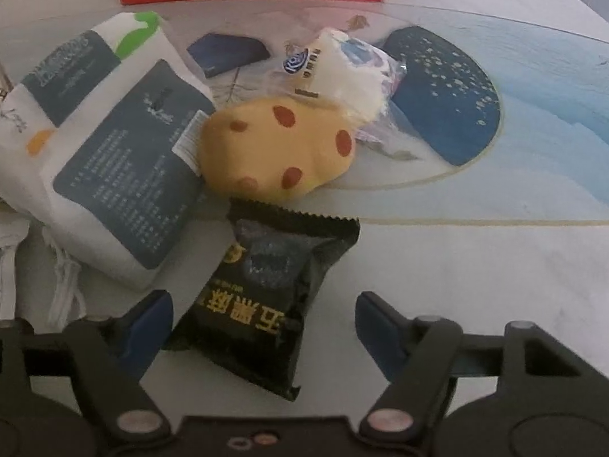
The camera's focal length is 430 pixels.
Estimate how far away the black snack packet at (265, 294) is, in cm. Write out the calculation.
Real size ≈ 6.4 cm
Edges: (231, 372), (301, 214)
Size in the image = √((301 − 231)² + (372 − 214)²) = 173 px
Distance from the camera = focal length × real size ÷ size in the image = 430 × 6.4 ÷ 173 = 15.9 cm
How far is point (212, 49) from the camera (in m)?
0.320
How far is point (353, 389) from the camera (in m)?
0.147
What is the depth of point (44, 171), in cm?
14.2
